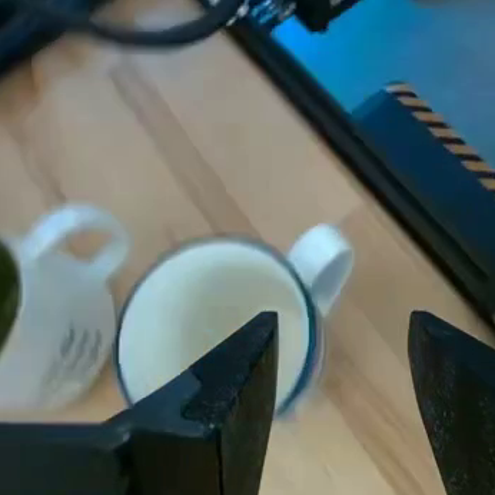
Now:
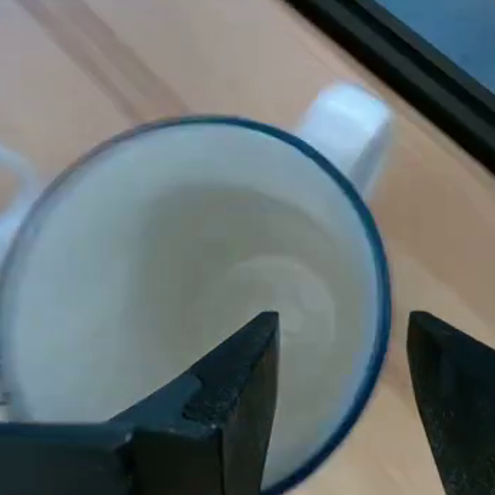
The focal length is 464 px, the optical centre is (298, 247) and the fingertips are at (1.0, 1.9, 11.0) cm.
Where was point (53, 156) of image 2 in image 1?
[137, 221]
